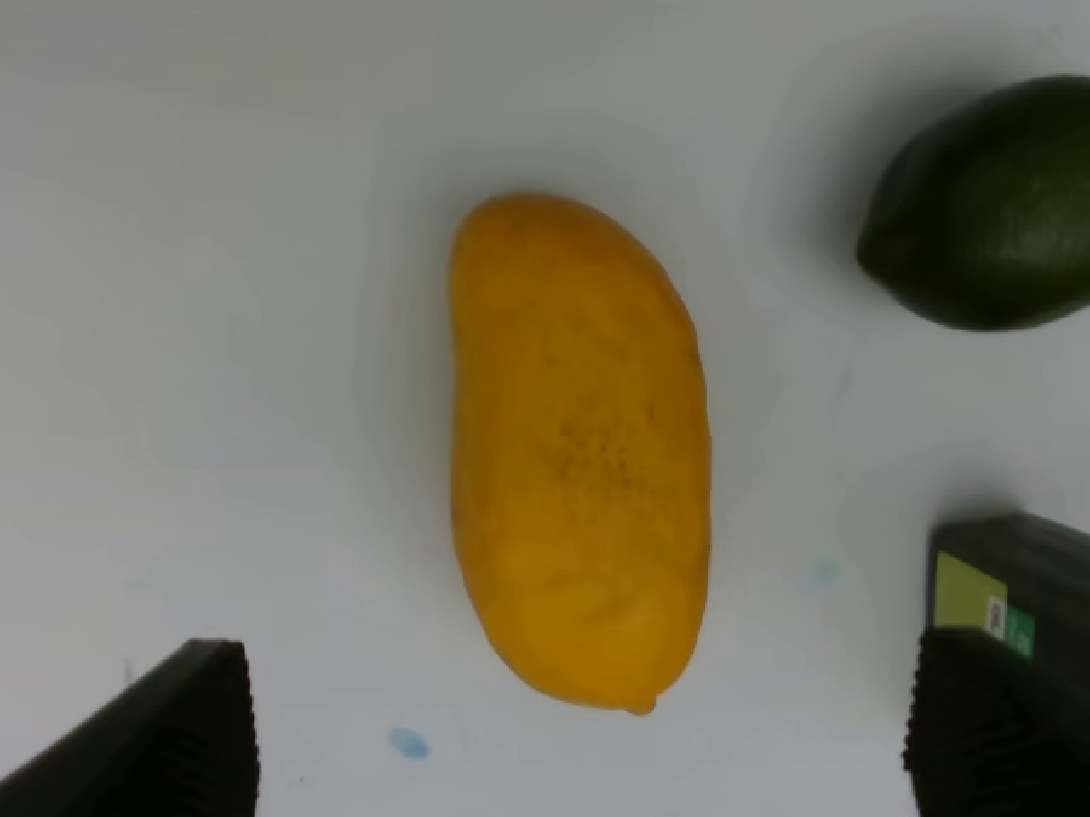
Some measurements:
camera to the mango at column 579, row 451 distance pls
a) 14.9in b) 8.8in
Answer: b
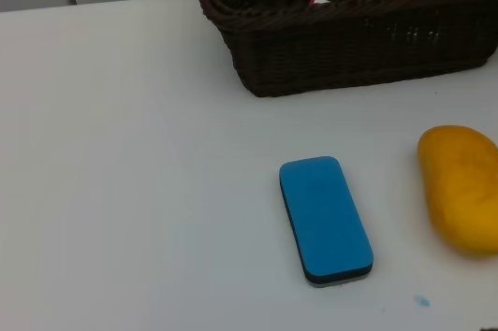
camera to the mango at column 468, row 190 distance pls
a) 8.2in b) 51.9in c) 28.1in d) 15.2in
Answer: d
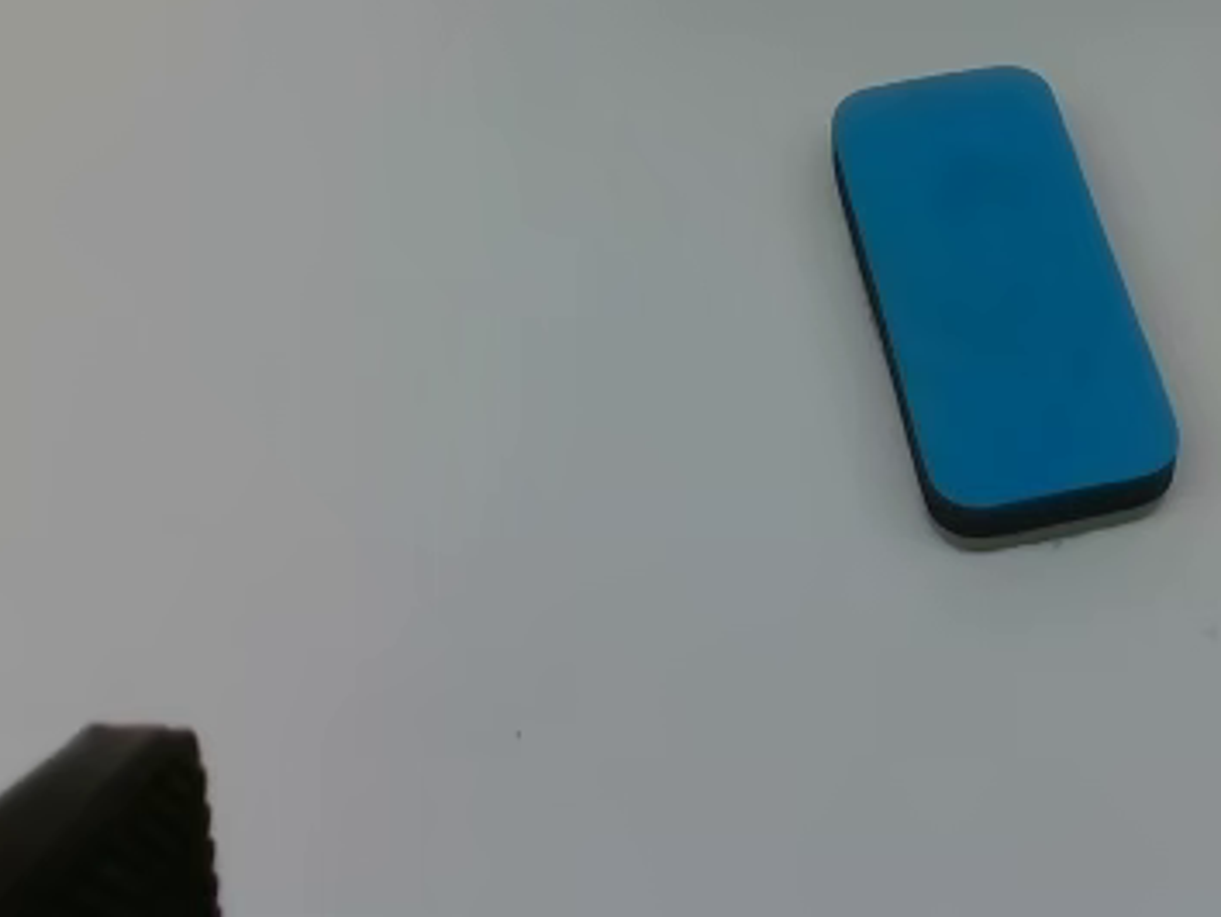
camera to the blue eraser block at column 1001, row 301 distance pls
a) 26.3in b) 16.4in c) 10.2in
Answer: b
